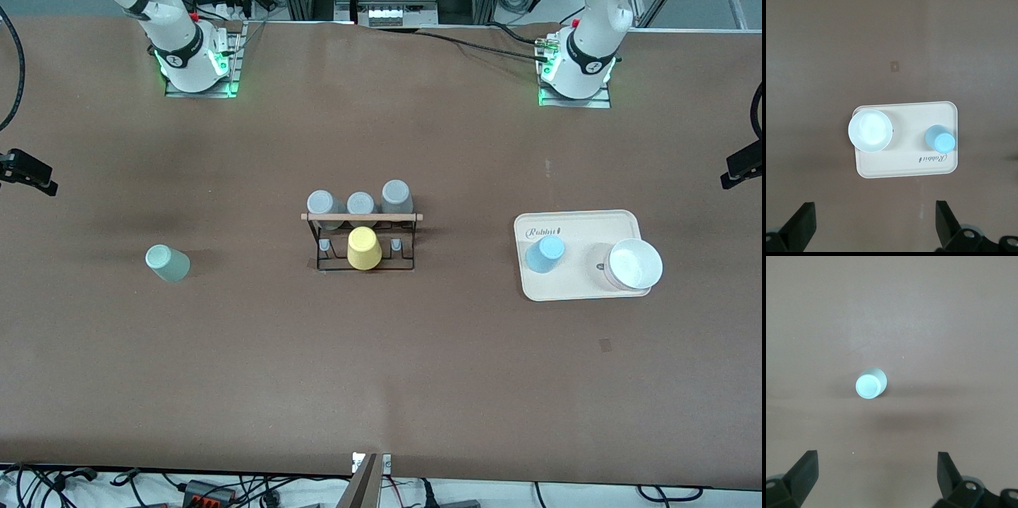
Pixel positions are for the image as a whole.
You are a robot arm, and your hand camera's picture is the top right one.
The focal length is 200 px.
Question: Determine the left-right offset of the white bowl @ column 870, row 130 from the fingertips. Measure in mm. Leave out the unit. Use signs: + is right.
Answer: -44

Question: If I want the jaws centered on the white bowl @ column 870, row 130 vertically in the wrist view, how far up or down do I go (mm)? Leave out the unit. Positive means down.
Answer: -18

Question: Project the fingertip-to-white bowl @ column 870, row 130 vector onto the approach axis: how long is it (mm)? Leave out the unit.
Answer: 423

